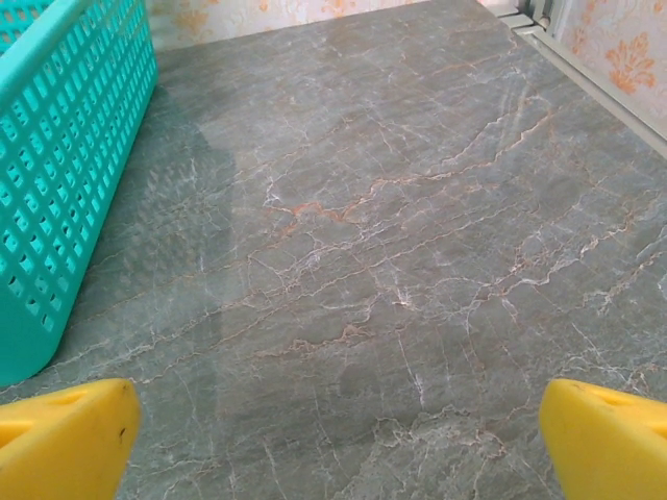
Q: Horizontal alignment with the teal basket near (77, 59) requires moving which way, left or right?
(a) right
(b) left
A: b
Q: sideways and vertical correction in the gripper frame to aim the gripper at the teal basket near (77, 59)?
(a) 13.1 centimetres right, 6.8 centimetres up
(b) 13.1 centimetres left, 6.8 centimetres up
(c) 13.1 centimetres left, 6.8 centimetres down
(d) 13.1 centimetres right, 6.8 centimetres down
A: b
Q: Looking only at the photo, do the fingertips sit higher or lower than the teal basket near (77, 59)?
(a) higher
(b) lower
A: b
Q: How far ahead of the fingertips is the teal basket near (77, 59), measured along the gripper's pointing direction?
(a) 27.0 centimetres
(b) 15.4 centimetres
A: b
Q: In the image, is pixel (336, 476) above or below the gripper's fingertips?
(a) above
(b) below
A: b
